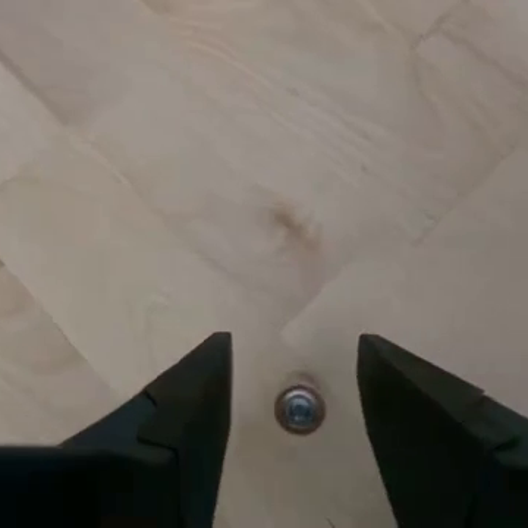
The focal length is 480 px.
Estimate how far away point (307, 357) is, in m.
0.135
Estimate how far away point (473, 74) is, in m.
0.144
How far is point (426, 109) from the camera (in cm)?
14.4
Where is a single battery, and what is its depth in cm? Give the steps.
Location: (295, 407)
Edge pixels: (275, 409), (324, 409)
Apparent size = 324 - 275 = 49 px
Real size ≈ 1.4 cm
Depth = focal length * real size / apparent size = 480 * 1.4 / 49 = 13.7 cm
